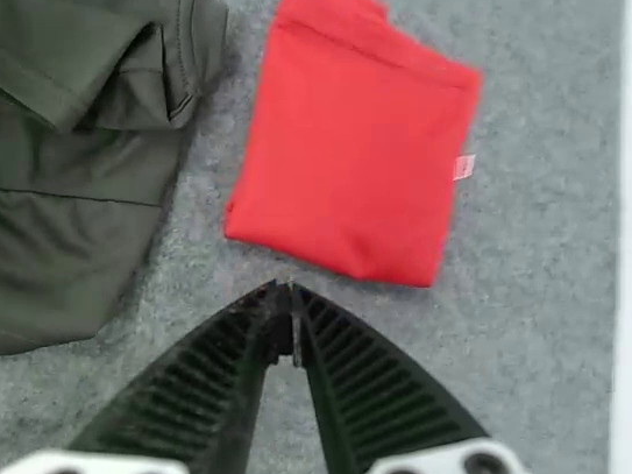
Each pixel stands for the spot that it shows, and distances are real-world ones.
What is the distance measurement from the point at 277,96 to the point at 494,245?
0.217 metres

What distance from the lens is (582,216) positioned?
1.546 ft

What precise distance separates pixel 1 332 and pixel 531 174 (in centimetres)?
39.5

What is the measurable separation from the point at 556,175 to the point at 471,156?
9.9cm

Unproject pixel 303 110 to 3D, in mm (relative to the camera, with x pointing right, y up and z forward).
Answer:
(-8, 77, 320)

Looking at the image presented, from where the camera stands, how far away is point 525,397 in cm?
42.2

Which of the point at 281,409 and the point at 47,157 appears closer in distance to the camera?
the point at 47,157

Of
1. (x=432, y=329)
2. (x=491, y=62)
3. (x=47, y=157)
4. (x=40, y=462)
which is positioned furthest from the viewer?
(x=491, y=62)

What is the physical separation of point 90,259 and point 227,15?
0.540ft

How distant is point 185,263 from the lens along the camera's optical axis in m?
0.300

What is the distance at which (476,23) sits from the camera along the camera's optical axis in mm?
427

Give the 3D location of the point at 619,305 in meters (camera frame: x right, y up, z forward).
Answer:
(0.281, -0.063, 0.486)

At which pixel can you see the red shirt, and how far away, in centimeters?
[357,178], 33.1 centimeters

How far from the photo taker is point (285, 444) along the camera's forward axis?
322mm

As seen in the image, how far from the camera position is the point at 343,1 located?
333mm

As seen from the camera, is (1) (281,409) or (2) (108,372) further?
(1) (281,409)

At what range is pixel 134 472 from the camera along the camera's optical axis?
7.4 cm

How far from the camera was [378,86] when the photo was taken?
1.129 feet
